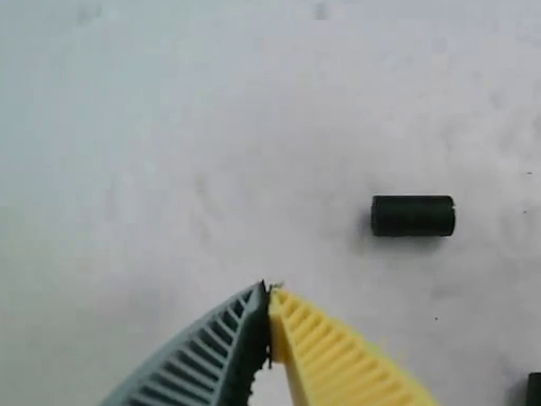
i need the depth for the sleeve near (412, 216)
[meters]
0.213

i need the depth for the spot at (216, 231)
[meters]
0.248

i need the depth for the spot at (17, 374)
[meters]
0.232

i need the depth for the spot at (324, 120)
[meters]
0.265

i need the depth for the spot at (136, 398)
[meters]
0.089

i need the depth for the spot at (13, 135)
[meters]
0.293

